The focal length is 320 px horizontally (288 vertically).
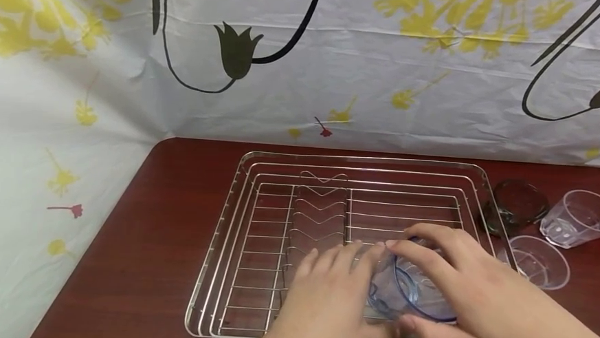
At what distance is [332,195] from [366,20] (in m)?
0.325

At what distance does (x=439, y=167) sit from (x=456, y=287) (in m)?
0.324

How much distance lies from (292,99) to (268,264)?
1.037 ft

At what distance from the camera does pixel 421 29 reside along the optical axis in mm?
434

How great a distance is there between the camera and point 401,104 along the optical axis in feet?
1.804

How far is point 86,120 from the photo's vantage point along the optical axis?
537mm

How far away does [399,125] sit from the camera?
59.4 cm

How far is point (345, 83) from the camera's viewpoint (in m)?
0.528

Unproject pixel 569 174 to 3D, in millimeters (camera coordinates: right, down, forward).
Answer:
(538, 12, 604)

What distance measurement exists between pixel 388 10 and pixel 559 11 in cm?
21.9

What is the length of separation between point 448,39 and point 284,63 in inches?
9.81

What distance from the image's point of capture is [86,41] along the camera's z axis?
0.463 meters

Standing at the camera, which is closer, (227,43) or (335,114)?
(227,43)

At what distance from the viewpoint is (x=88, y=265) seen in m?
0.547

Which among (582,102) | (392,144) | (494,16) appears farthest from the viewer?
(392,144)

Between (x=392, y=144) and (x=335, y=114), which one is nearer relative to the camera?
(x=335, y=114)

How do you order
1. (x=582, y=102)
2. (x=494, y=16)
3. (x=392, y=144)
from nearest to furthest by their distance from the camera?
1. (x=494, y=16)
2. (x=582, y=102)
3. (x=392, y=144)

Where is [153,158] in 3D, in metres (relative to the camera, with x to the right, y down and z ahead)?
(-0.325, -0.026, 0.747)

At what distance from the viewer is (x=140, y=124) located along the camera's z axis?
2.145 ft

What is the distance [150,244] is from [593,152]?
2.841ft

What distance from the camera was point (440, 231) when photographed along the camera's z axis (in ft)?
0.923

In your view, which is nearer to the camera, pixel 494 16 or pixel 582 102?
pixel 494 16

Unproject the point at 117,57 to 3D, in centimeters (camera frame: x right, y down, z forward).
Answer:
(-28.1, -19.2, 51.9)
